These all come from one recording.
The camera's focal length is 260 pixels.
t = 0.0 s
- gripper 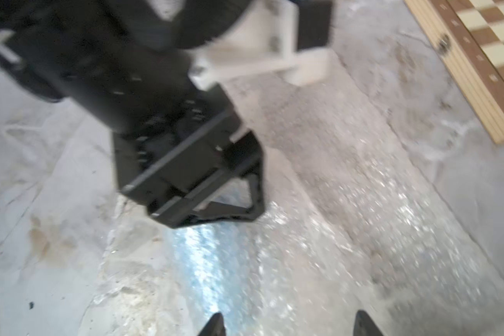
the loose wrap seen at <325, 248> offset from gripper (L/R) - 3.0 centimetres right
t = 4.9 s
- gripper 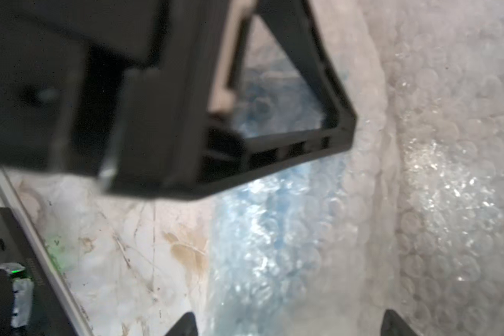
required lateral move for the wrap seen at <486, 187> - right
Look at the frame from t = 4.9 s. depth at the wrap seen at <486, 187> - 11.8 centimetres
